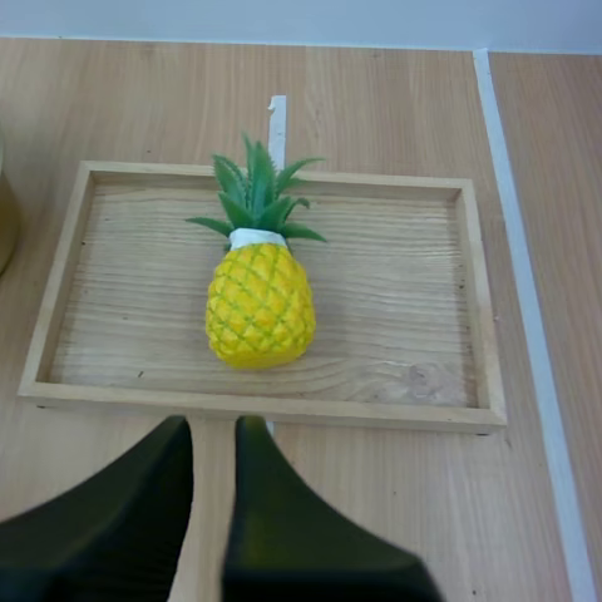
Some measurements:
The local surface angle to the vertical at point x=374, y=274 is 90°.
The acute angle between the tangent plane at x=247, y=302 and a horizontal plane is 13°.
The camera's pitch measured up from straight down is 24°.
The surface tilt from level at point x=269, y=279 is 10°.
